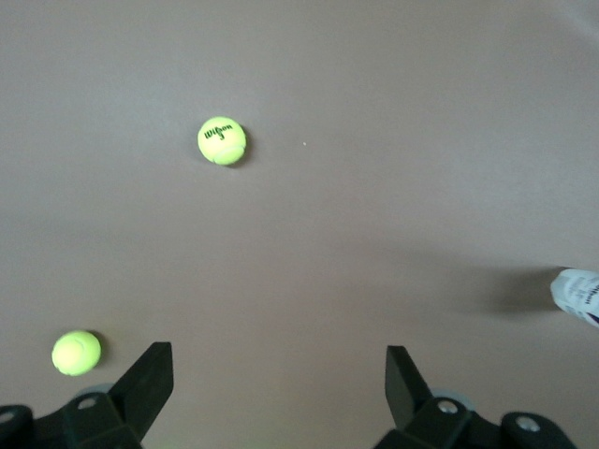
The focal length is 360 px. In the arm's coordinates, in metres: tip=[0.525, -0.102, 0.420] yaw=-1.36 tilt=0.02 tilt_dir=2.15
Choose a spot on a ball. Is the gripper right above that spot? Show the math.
Ball: at (221, 136)
Where the gripper would land: (302, 241)
Error right in the picture ≈ -0.110 m
Error up in the picture ≈ 0.161 m
Picture right, in the arm's axes = (cos(yaw), sin(yaw)) = (cos(-1.36), sin(-1.36)) = (0.209, -0.978)
Picture up, in the arm's axes = (-sin(yaw), cos(yaw)) = (0.978, 0.209)
Move = error right × picture right + error up × picture up = -0.110 × (0.209, -0.978) + 0.161 × (0.978, 0.209) = (0.134, 0.141) m
New position = tip + move = (0.525, -0.102) + (0.134, 0.141) = (0.659, 0.039) m
Distance to move = √(0.134² + 0.141²) = 0.195 m
Lined up (within 0.02 m)? 0.195 ≥ 0.02, so no
